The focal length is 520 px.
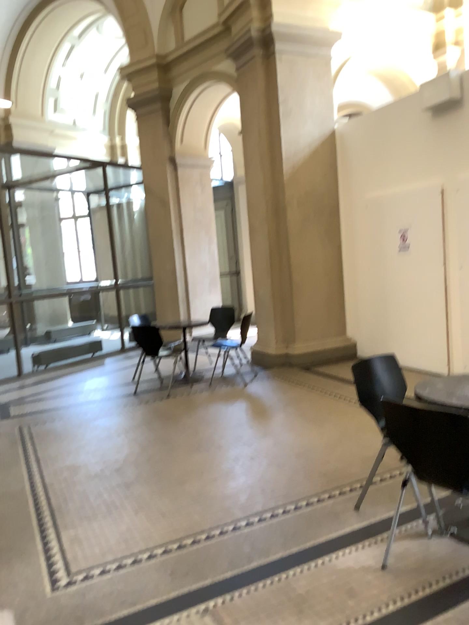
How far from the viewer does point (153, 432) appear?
14.9 feet

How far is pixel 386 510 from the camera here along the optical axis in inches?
113

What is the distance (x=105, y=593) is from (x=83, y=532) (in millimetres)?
600

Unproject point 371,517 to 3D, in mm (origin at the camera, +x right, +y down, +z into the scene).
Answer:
(733, 1118, 2799)

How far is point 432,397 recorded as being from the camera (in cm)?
256

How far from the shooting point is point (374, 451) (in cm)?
376

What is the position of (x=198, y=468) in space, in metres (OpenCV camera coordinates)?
(-0.27, 1.12, 3.68)

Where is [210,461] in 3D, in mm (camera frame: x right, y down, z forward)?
(-186, 1105, 3799)

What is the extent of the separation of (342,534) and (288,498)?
517 millimetres

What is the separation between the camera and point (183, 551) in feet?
8.71

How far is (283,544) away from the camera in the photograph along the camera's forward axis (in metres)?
2.64

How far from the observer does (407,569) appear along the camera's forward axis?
235cm

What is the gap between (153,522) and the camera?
297 centimetres

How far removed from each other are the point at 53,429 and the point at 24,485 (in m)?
1.21

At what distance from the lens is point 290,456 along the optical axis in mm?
3758
